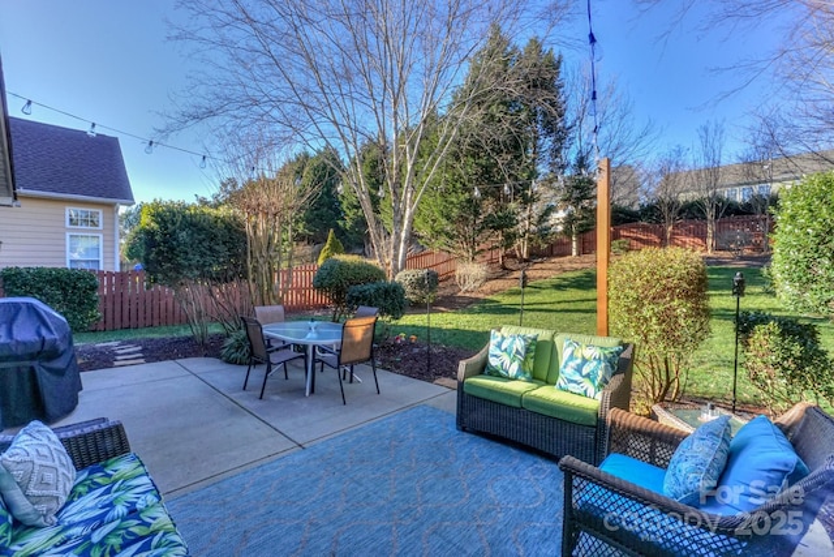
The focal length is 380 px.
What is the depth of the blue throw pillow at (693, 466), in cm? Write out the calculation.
Opposite edges: (723, 415), (683, 504)
Actual size ≈ 41.6 cm
Apparent size = √((723 − 683)² + (504 − 415)²) = 98 px
Distance from the camera = focal length × actual size ÷ apparent size = 380 × 41.6 ÷ 98 = 161.3 cm
